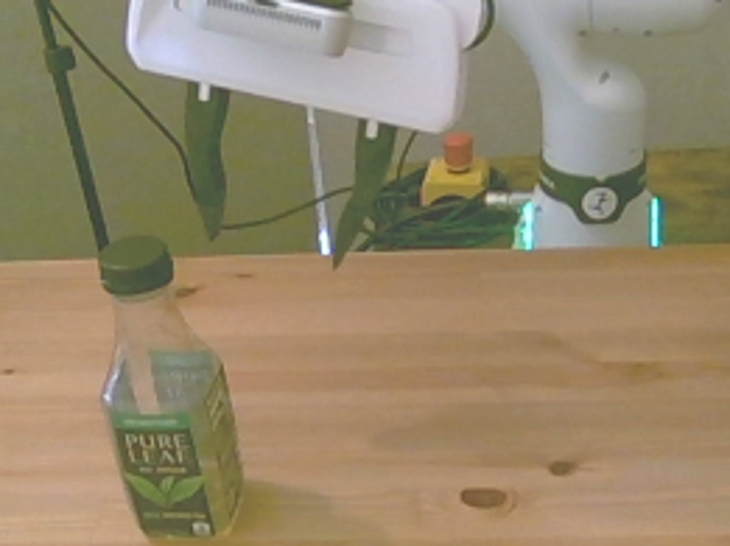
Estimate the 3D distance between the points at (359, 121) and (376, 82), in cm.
2.8
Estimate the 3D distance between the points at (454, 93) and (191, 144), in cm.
16.7
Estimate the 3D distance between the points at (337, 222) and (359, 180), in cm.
3.1
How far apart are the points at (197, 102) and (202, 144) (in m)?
0.025
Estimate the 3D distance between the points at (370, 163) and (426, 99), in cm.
5.5
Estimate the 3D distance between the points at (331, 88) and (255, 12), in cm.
6.0
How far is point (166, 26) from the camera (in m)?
0.643
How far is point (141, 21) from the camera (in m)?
0.644
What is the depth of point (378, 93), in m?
0.633
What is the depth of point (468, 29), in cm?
62.3
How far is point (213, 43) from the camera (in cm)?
64.1
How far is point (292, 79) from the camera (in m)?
0.640
